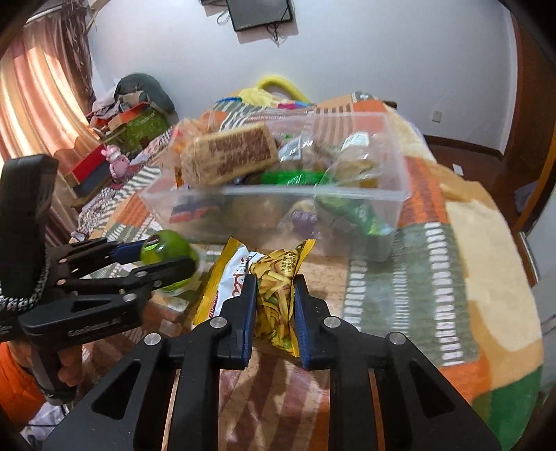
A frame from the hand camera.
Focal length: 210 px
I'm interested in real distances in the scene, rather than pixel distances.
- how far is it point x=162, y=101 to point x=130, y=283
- 1785 mm
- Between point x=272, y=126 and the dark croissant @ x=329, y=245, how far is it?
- I can't see the dark croissant here.
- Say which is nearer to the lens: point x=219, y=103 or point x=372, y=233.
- point x=372, y=233
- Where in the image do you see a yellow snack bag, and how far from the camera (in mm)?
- x=275, y=295, 108 mm
